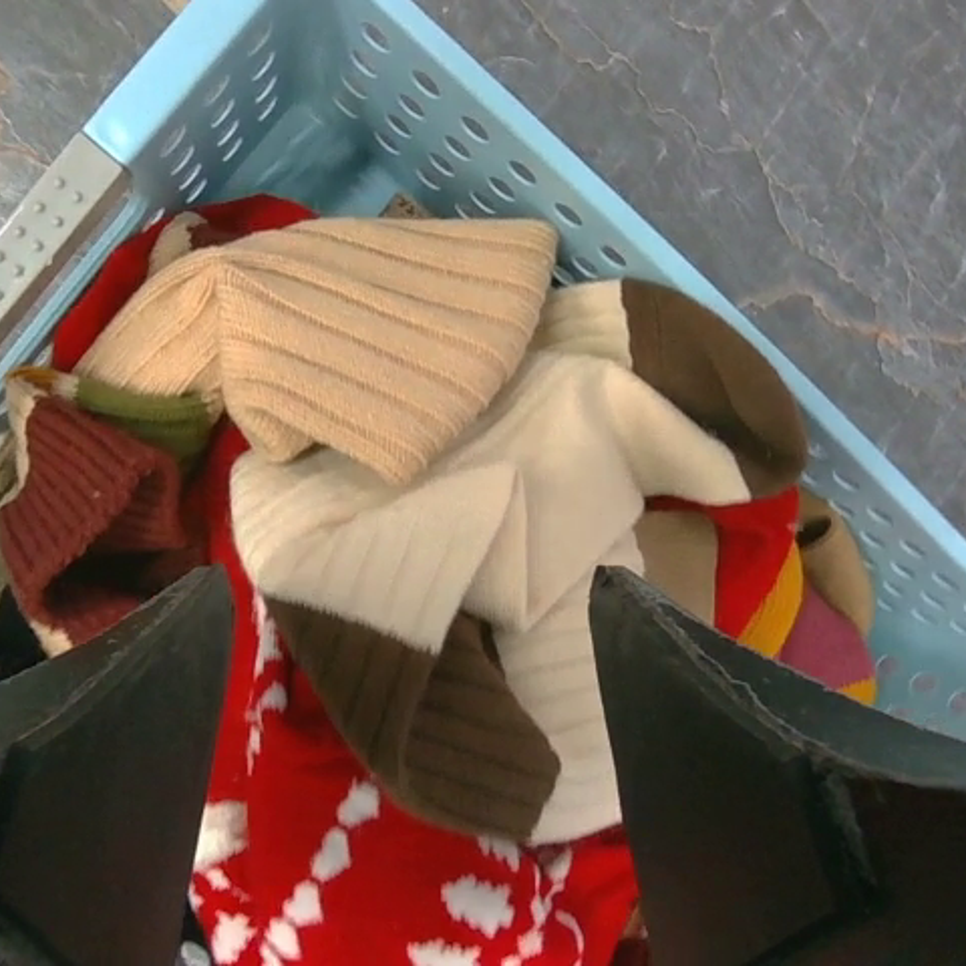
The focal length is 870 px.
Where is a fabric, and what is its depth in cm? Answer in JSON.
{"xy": [345, 327], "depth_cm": 19.2}
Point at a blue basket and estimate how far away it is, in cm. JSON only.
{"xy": [314, 101], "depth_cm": 24.8}
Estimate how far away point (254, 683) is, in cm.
17.0
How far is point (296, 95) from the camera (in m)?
0.243
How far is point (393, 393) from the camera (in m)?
0.187
